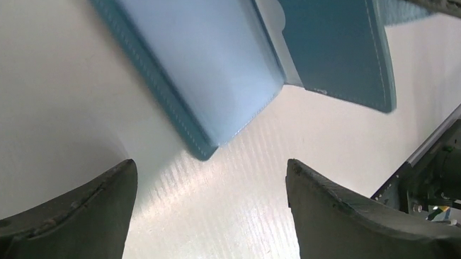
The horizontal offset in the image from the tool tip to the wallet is 0.5 inches to the right.
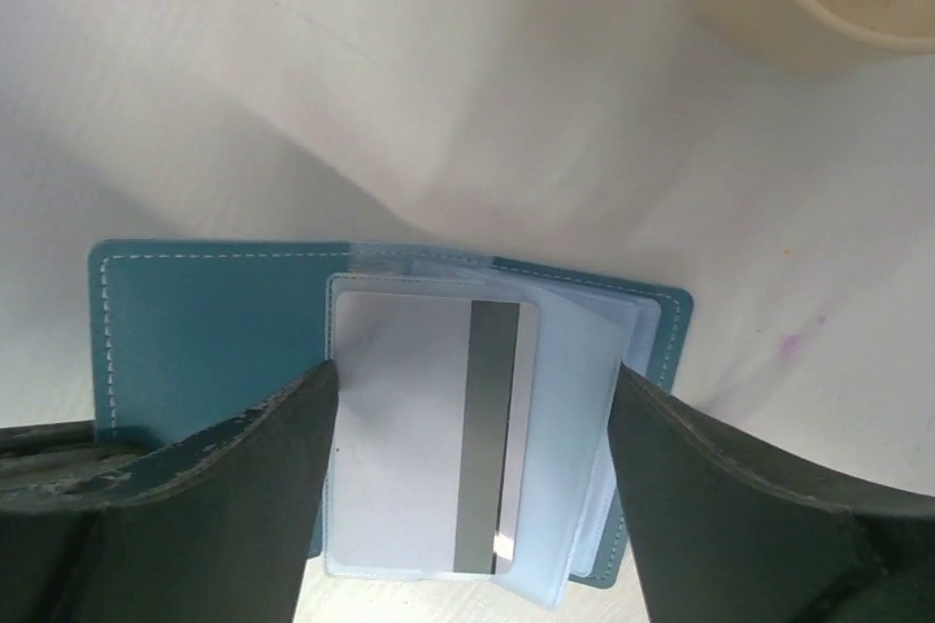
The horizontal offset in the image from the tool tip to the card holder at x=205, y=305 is 2.5 inches to the left.
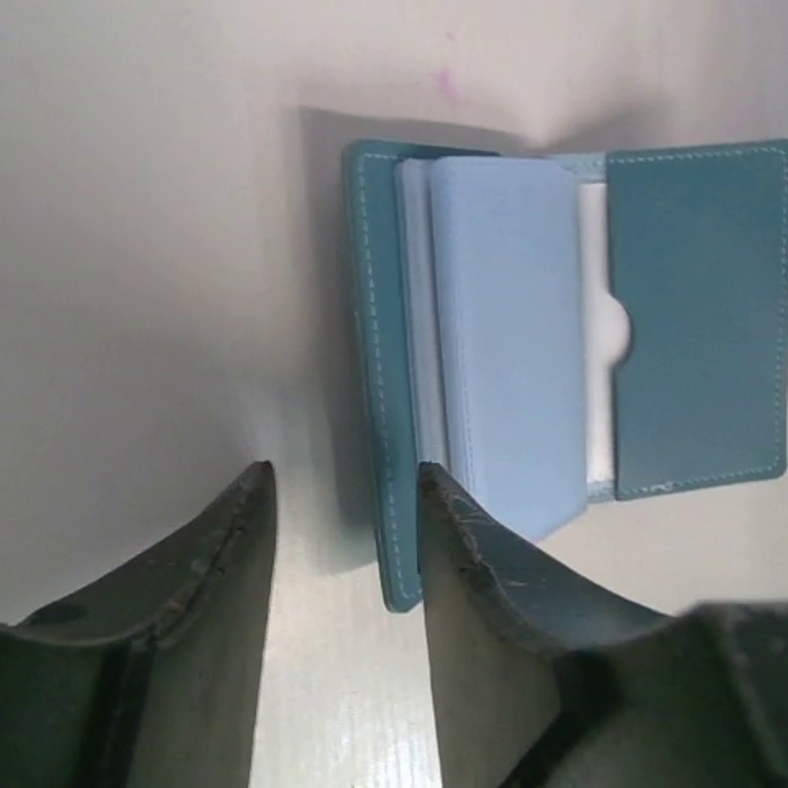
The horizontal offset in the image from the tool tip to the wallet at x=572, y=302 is 2.4 inches to the right.
